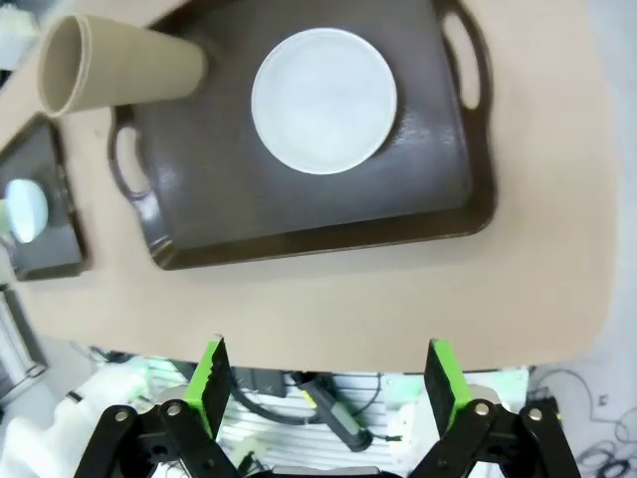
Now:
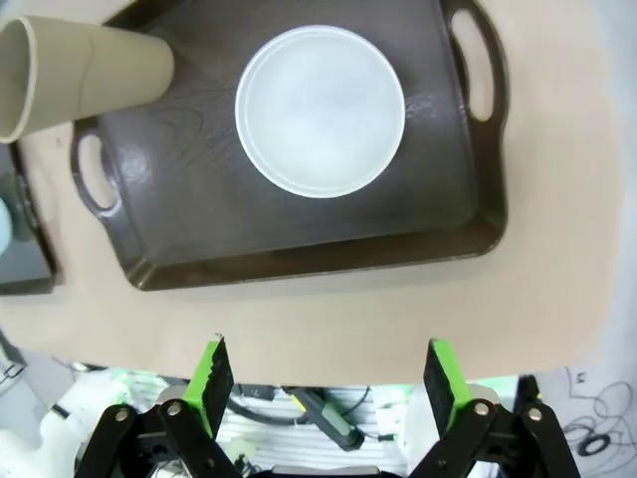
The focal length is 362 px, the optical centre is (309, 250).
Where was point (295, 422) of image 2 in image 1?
[305, 421]
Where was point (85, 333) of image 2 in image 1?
[109, 318]
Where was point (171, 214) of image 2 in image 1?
[197, 199]
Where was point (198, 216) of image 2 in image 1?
[220, 201]
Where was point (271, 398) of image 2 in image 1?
[284, 396]
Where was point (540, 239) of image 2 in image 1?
[532, 221]
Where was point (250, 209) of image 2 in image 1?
[266, 193]
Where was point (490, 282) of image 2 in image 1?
[484, 263]
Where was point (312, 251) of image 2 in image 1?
[319, 232]
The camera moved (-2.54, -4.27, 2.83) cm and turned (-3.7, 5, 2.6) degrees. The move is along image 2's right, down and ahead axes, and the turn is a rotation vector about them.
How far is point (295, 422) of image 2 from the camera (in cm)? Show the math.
In image 1: (305, 421)
Lens distortion: too large to triangulate
Estimated depth ≈ 70.8 cm
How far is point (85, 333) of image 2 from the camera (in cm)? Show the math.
In image 1: (109, 318)
Lens distortion: too large to triangulate
Estimated depth ≈ 59.0 cm
